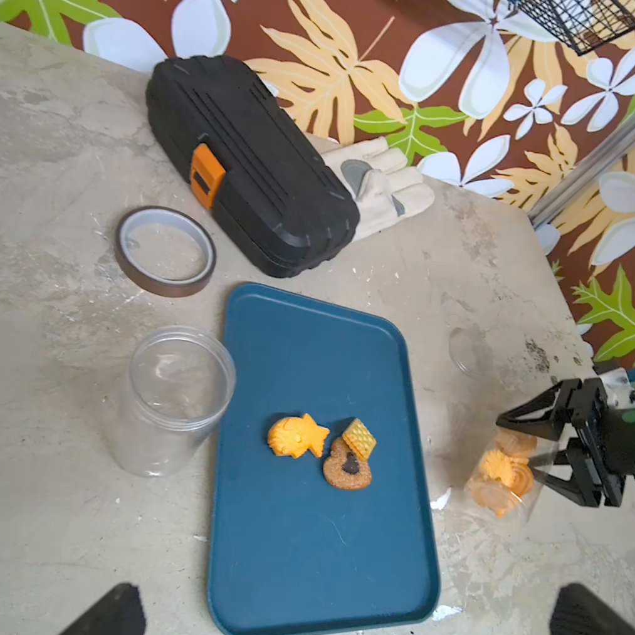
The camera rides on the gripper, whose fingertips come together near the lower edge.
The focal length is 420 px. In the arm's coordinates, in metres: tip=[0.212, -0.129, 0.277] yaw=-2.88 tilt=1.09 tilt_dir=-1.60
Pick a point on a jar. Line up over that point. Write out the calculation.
Jar: at (497, 481)
Going straight down, the gripper lands at: (161, 633)
Gap right in the image ~ 0.293 m
Gap up in the image ~ 0.130 m
Image right, in the arm's axes = (cos(yaw), sin(yaw)) = (cos(-2.88), sin(-2.88)) = (-0.966, -0.259)
Image up, in the arm's axes = (-sin(yaw), cos(yaw)) = (0.259, -0.966)
Move = gap right * image right + gap up * image up = 0.293 * (-0.966, -0.259) + 0.130 * (0.259, -0.966) = (-0.249, -0.201) m
Goal = tip + move = (0.212, -0.129) + (-0.249, -0.201) = (-0.037, -0.330) m
Distance to move = sqrt((-0.249)**2 + (-0.201)**2) = 0.320 m
Lined up before the move (within 0.02 m)? 0.320 >= 0.02, so no
